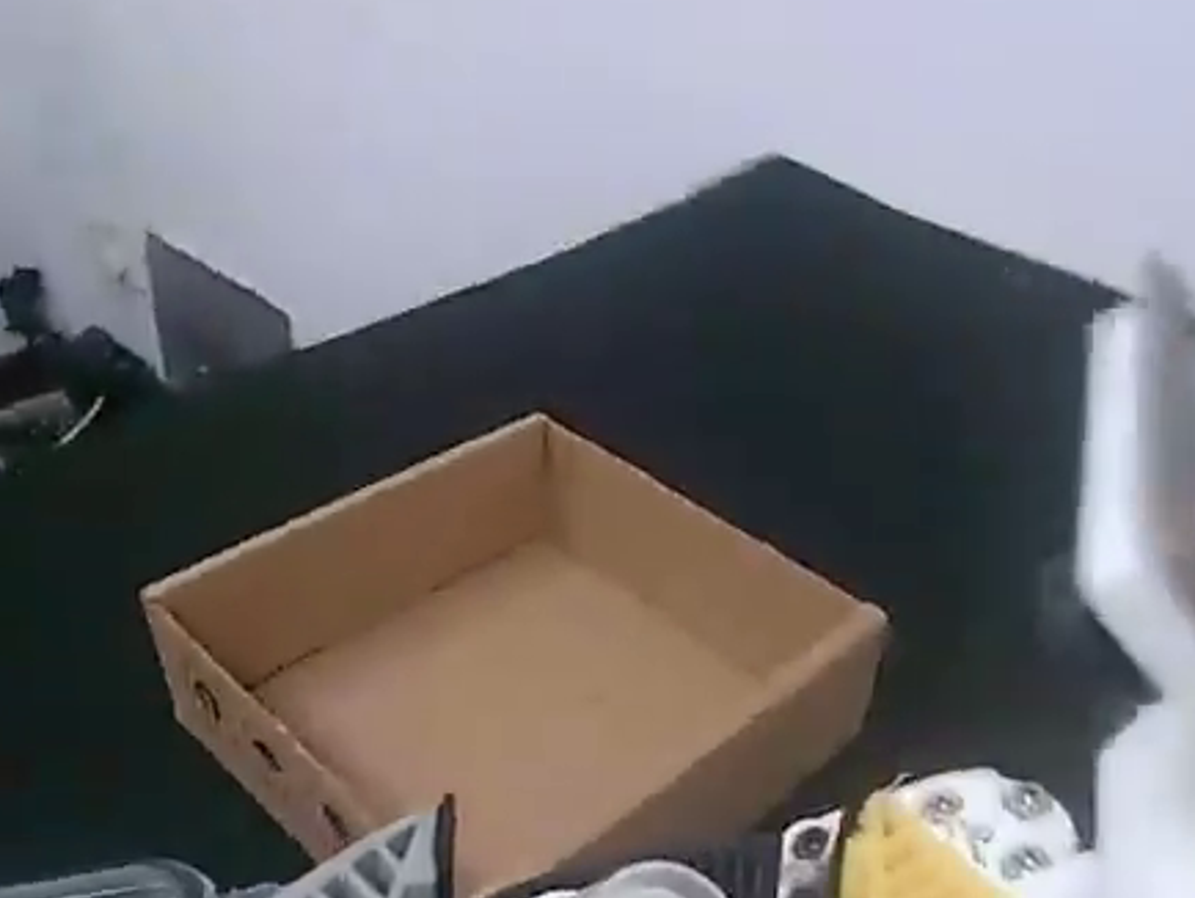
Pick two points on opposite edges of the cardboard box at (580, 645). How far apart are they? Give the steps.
Actual size ≈ 17.8 cm
Opposite edges: (253, 790), (782, 557)
Apparent size = √((782 − 253)² + (790 − 557)²) = 578 px
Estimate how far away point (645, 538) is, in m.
0.433
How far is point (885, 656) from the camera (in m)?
0.424
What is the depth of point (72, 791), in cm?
38.5
